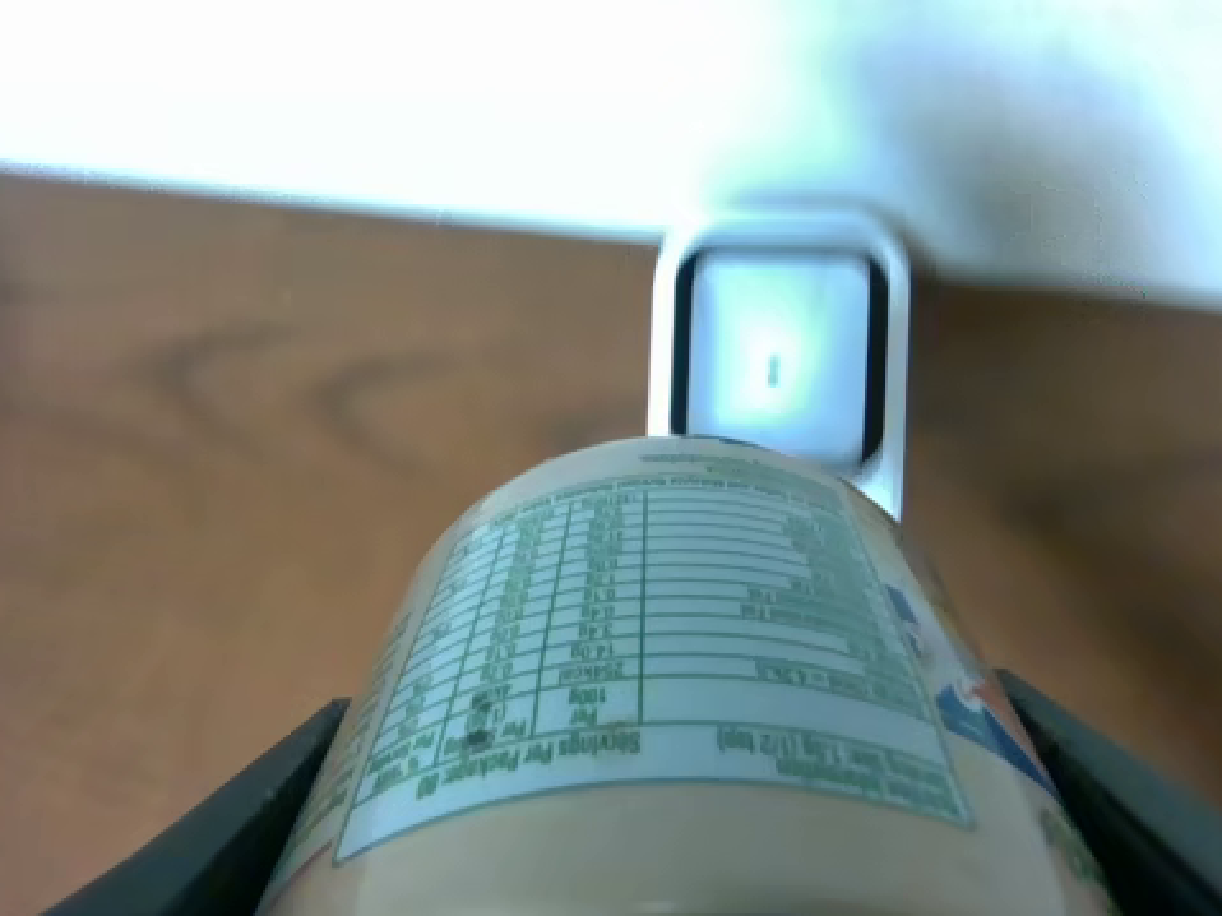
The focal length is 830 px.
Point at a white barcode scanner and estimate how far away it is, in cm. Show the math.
Location: (779, 284)
Edges: (651, 354), (906, 365)
Size in the image = sqrt((906 - 651)^2 + (365 - 354)^2) = 255 px
Real size: about 8.5 cm
Distance = focal length * real size / size in the image = 830 * 8.5 / 255 = 27.7 cm
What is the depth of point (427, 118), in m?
0.331
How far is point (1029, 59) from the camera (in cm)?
25.1
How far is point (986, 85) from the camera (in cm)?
26.3
